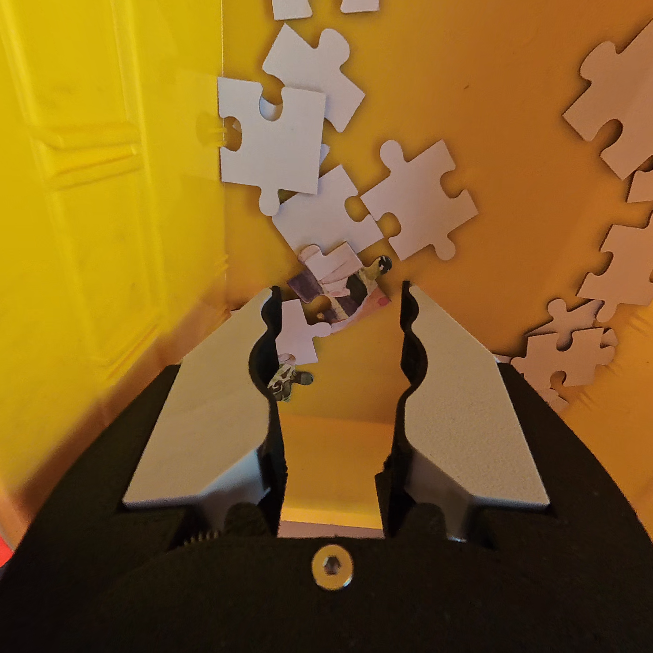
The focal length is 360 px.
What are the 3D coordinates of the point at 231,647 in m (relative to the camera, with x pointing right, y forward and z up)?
(-0.011, 0.045, -0.039)

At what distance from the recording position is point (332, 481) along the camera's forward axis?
0.167 metres

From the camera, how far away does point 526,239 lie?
5.40 inches

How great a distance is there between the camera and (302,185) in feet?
0.420

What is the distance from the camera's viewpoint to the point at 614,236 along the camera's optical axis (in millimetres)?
133

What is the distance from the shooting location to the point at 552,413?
7.6 centimetres

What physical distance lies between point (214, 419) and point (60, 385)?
3.1cm

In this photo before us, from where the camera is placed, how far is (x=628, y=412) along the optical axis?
15.4 cm

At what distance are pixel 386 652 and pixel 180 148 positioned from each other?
115 millimetres

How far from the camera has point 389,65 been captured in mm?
111

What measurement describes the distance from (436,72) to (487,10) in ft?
0.067

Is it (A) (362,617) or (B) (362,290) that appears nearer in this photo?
(A) (362,617)

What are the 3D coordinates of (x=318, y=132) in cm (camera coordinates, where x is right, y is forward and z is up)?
(-0.2, 11.9, 6.6)

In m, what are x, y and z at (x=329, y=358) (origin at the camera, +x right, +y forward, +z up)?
(0.002, 0.173, -0.015)

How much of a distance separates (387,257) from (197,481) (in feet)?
0.350

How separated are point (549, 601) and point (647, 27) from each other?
15.4 cm

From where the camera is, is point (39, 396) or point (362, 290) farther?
point (362, 290)

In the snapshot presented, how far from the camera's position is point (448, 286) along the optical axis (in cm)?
15.0

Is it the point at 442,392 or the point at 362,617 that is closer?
the point at 362,617

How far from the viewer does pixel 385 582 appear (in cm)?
4.9

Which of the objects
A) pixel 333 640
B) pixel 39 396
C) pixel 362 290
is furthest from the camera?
pixel 362 290

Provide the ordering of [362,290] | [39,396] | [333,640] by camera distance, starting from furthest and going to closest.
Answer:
1. [362,290]
2. [39,396]
3. [333,640]

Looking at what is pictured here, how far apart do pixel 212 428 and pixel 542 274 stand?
0.459ft
